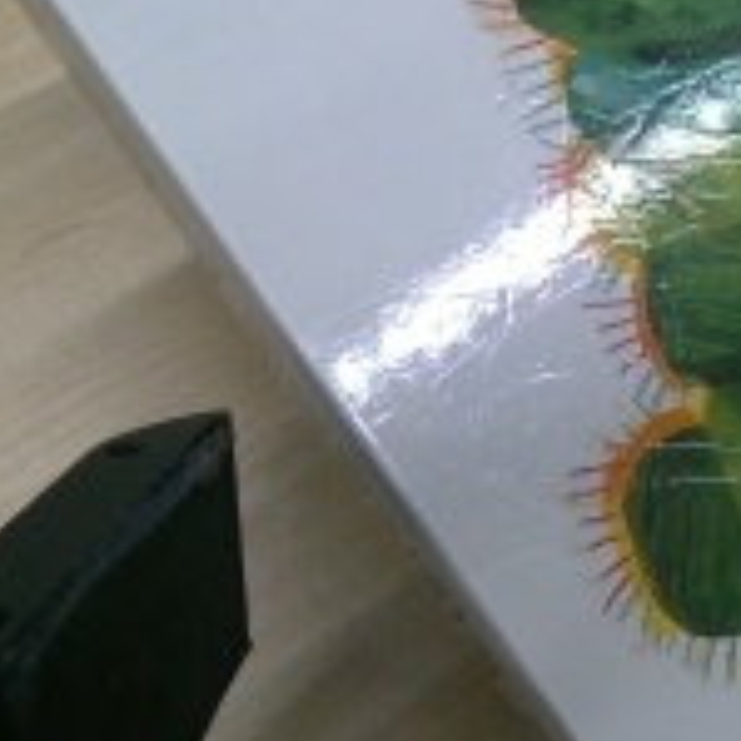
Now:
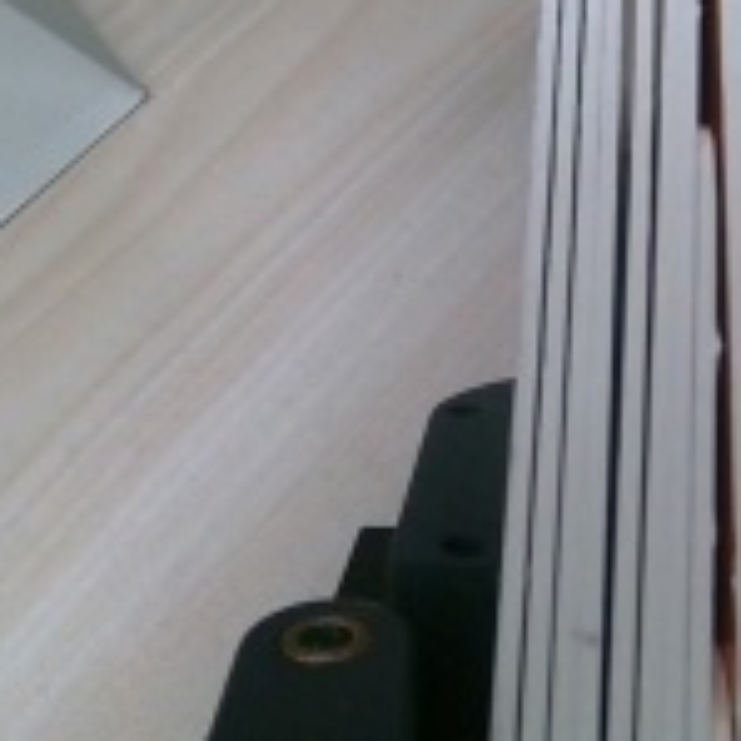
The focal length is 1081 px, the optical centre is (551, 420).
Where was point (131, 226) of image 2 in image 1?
out of view
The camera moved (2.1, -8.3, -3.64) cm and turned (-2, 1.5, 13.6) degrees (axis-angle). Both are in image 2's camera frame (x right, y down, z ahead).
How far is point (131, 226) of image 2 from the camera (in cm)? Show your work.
Match in image 1: out of view, so can't triangulate
Estimated depth ≈ 22.0 cm
